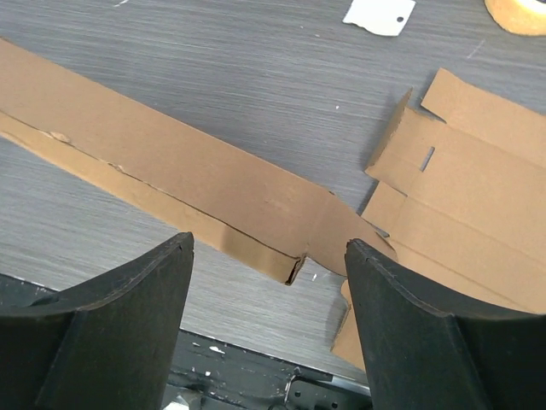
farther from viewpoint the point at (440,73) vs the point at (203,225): point at (440,73)
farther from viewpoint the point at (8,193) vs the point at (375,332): point at (8,193)
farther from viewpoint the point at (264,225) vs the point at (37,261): point at (37,261)
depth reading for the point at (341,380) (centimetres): 35.8
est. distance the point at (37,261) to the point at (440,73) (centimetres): 51.9
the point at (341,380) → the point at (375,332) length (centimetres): 29.3
